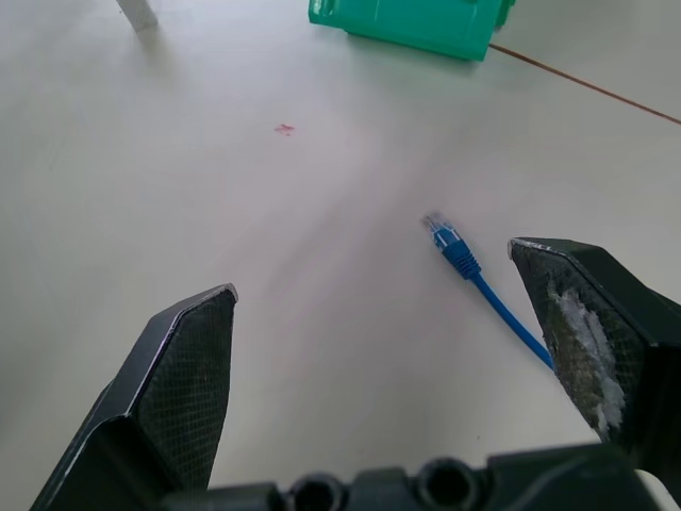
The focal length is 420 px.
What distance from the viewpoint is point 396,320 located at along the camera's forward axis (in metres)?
0.20

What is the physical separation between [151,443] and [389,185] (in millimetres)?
190

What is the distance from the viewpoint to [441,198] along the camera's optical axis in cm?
22.6

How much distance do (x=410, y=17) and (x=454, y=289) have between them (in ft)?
0.57

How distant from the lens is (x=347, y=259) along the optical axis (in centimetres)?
21.2

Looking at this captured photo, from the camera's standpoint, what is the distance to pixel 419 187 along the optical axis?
0.753ft

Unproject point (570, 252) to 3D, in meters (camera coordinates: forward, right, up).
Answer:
(0.076, 0.043, 0.000)

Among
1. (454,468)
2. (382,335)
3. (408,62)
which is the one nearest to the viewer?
(454,468)

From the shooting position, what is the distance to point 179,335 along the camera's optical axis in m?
0.07

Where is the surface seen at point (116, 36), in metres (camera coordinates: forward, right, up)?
(0.295, -0.155, 0.156)

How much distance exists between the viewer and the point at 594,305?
6.8 cm

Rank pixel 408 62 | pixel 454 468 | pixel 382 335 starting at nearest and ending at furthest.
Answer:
pixel 454 468, pixel 382 335, pixel 408 62

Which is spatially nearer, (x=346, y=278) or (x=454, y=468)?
(x=454, y=468)

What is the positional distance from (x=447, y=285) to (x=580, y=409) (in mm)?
130

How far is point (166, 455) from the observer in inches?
2.52

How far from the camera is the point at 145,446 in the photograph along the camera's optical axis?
2.42 inches

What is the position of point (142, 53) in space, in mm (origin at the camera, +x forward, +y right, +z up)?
(286, -133, 139)

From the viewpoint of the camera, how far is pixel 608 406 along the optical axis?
0.219 feet

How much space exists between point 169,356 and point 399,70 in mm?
248

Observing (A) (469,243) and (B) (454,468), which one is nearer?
(B) (454,468)

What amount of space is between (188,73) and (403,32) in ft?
0.47

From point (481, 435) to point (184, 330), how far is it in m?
0.14
